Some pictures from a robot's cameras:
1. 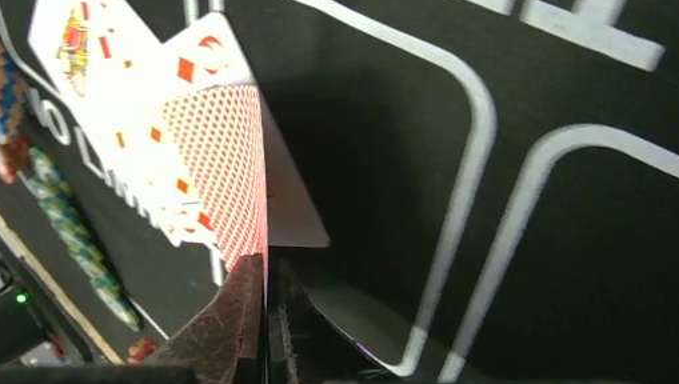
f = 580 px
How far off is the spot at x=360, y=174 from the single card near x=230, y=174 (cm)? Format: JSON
{"result_cm": 4.8}
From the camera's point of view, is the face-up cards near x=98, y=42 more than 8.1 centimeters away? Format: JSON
{"result": true}
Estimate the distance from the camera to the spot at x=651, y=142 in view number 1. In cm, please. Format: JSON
{"result_cm": 8.1}
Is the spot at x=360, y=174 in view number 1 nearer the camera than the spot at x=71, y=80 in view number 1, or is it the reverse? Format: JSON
{"result": "spot at x=360, y=174 in view number 1"}
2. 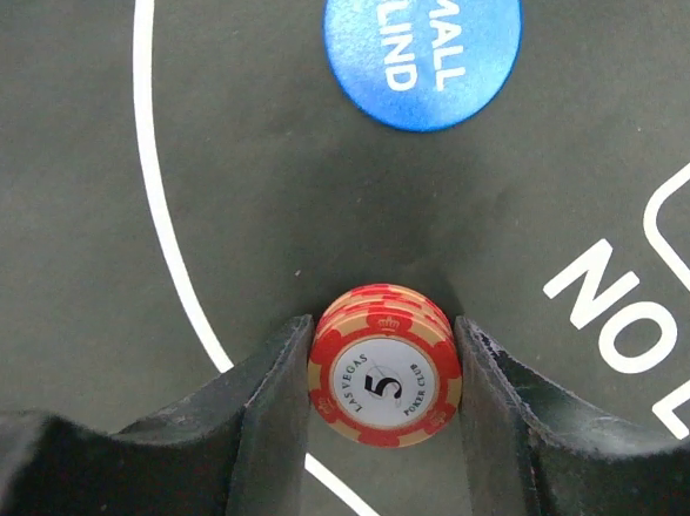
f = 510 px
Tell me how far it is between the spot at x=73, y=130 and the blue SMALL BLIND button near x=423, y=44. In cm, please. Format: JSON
{"result_cm": 9.8}
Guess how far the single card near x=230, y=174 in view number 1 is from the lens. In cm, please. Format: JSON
{"result_cm": 15.8}
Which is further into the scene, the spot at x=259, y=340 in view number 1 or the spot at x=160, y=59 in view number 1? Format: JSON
{"result": "spot at x=160, y=59 in view number 1"}
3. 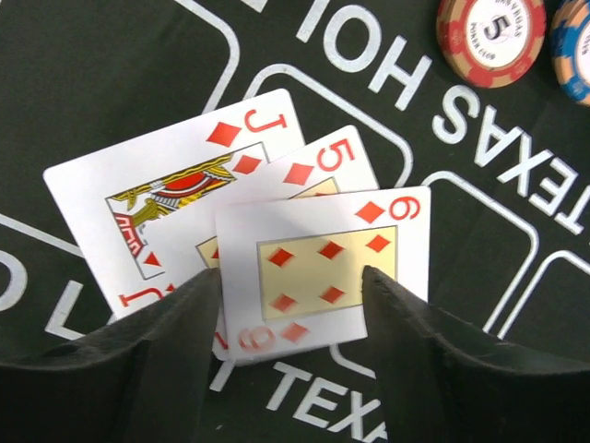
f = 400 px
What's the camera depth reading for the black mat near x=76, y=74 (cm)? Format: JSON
{"result_cm": 12.6}
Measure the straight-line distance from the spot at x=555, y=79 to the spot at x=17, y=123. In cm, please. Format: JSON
{"result_cm": 20.5}
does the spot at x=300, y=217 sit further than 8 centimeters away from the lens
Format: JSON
{"result": true}
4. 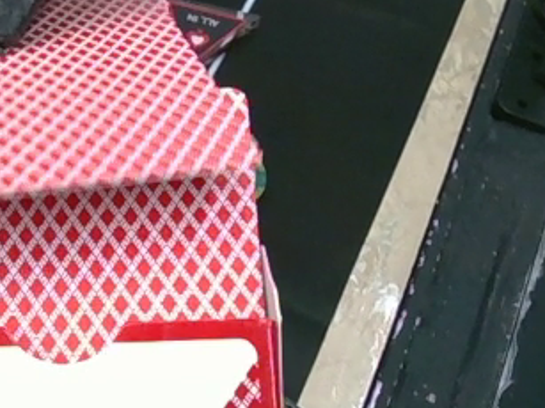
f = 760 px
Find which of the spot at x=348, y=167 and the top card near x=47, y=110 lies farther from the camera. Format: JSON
{"result": "spot at x=348, y=167"}
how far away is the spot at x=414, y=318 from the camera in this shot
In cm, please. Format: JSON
{"result_cm": 45.2}
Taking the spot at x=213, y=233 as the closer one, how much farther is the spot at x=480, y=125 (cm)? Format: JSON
{"result_cm": 40.0}
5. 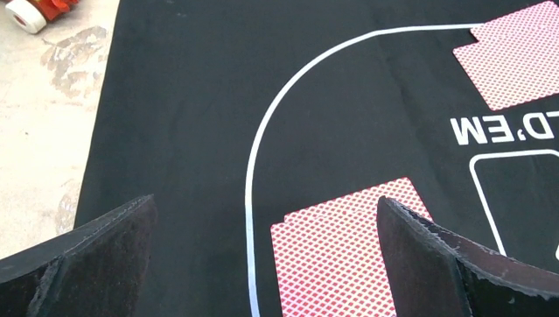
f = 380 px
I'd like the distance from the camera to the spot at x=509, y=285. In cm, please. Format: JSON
{"result_cm": 6.7}
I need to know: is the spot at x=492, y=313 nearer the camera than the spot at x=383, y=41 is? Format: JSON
{"result": true}
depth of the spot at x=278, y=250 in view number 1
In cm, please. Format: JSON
{"result_cm": 16.4}
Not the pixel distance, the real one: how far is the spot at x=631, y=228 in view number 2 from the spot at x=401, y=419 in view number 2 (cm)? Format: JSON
{"result_cm": 8.2}
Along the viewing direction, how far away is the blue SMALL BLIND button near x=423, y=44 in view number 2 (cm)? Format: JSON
{"result_cm": 12.5}
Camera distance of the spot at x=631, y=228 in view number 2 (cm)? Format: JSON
{"result_cm": 13.5}
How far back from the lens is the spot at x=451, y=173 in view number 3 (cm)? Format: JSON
{"result_cm": 16.7}
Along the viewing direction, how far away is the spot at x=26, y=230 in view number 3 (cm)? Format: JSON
{"result_cm": 13.2}
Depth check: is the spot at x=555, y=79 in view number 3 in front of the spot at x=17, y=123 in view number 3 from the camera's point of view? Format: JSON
{"result": false}
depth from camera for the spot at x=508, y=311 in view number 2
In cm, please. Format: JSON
{"result_cm": 14.6}
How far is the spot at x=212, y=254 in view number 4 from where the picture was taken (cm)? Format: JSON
{"result_cm": 12.2}
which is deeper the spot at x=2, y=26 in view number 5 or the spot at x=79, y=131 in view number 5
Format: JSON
{"result": "spot at x=2, y=26 in view number 5"}
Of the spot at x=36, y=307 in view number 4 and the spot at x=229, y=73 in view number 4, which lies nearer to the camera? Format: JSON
{"result": "spot at x=36, y=307 in view number 4"}
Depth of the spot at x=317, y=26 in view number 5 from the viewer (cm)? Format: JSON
{"result_cm": 31.5}
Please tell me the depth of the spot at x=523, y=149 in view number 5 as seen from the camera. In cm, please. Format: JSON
{"result_cm": 25.9}
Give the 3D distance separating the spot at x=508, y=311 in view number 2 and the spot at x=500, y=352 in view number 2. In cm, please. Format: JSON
{"result_cm": 3.6}
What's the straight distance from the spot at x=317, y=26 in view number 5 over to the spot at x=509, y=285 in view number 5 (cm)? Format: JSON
{"result_cm": 28.2}
